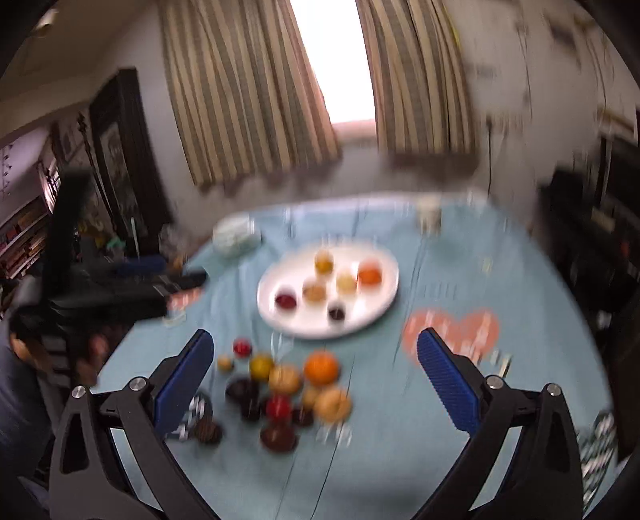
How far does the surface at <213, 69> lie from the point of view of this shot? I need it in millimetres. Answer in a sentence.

The camera sees the surface at <213, 69> at a depth of 898mm.

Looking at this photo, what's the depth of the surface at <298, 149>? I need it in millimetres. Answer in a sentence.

The surface at <298, 149> lies at roughly 1047mm from the camera.

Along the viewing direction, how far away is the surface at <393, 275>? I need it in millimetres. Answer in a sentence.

Looking through the camera, the surface at <393, 275> is about 401mm away.

